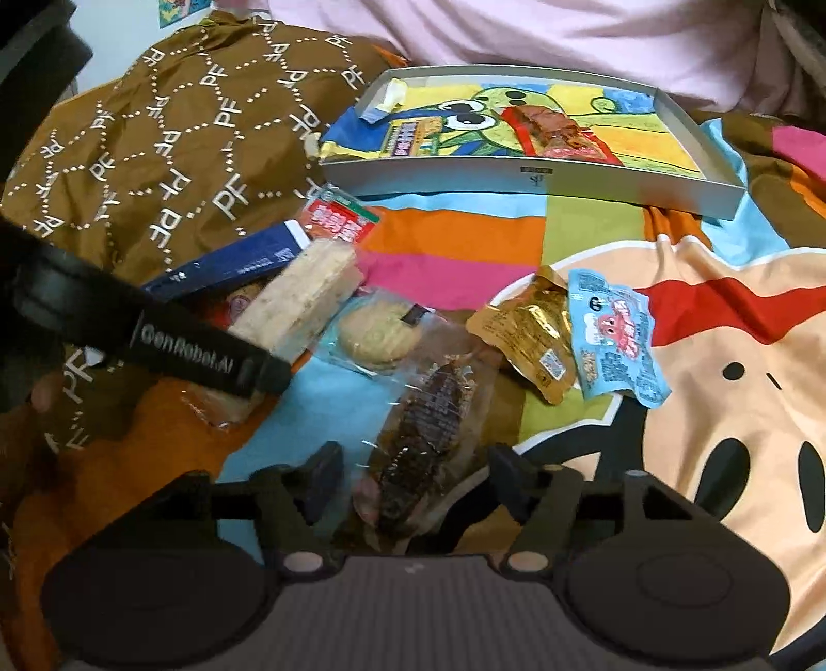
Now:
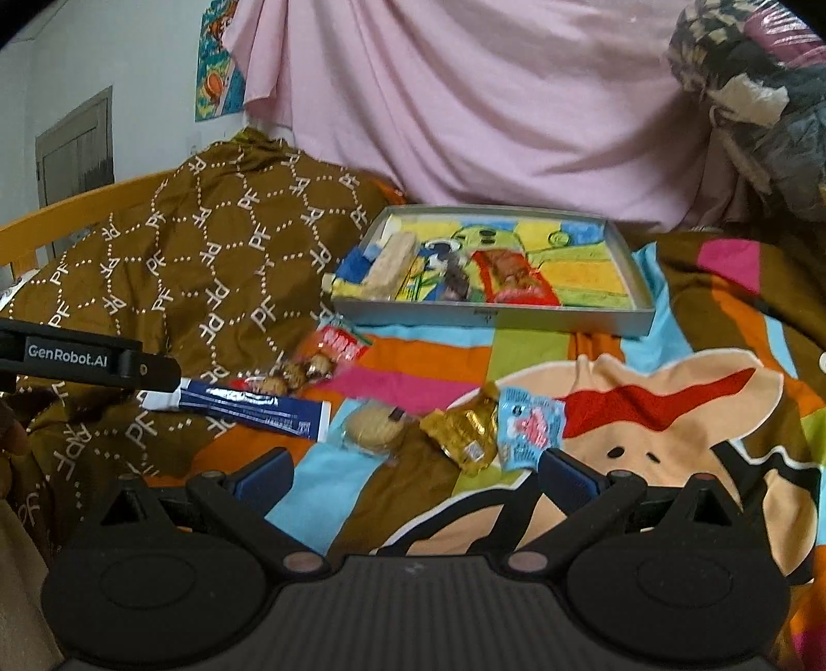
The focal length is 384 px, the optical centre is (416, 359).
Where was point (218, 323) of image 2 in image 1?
[173, 219]
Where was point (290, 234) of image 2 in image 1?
[265, 101]
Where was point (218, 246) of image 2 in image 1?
[177, 133]
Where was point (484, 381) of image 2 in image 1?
[539, 263]
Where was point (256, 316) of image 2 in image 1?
[220, 201]
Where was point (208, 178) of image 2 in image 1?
[166, 66]
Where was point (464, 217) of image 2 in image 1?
[485, 78]
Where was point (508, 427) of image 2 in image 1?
[587, 329]
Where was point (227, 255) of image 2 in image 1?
[188, 141]
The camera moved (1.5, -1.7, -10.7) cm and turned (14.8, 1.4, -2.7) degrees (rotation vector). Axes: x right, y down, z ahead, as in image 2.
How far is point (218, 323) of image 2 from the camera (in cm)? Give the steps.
Match in image 1: (173, 219)
Lens distortion: too large to triangulate
Estimated depth ≈ 37.7 cm
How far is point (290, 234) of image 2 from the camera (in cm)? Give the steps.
Match in image 1: (265, 101)
Lens distortion: too large to triangulate
Estimated depth ≈ 45.1 cm
